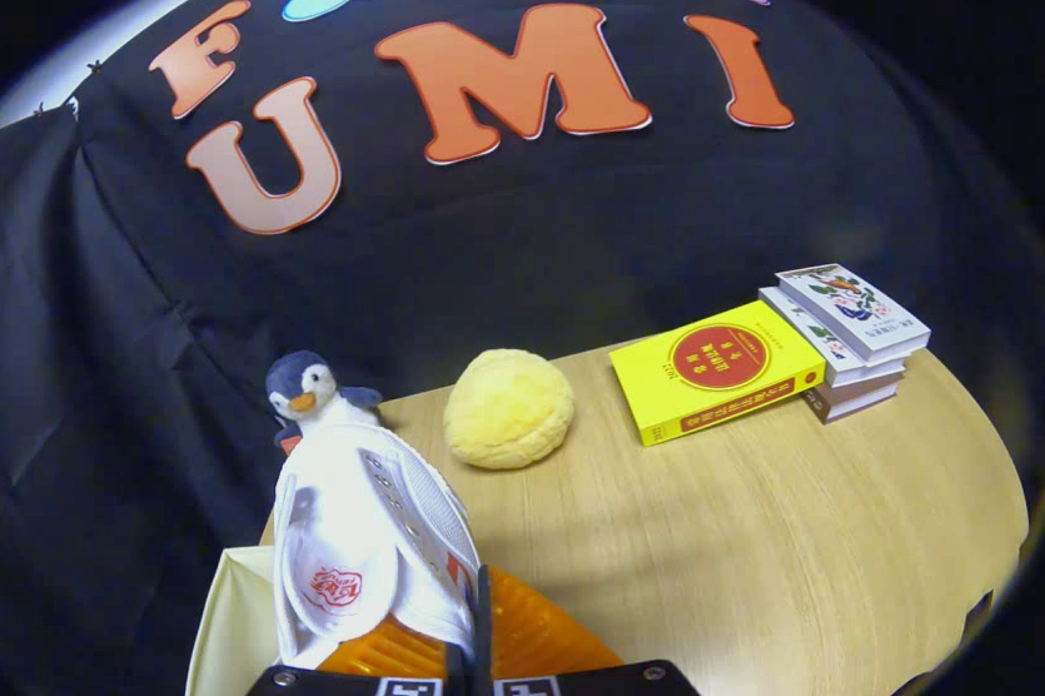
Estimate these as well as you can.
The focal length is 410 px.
- How far is the yellow book at (716, 369) away from the yellow round plush at (511, 408) (centimetres)?
= 26.4
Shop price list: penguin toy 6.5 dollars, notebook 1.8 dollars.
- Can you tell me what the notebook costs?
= The notebook costs 1.8 dollars.
- 37 cm wide hole, the yellow round plush at (511, 408) pass or not
Answer yes or no.
= yes
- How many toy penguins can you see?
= Just one.
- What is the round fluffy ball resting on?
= The round fluffy ball is resting on the wooden table.
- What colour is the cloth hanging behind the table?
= The cloth behind the table is black.
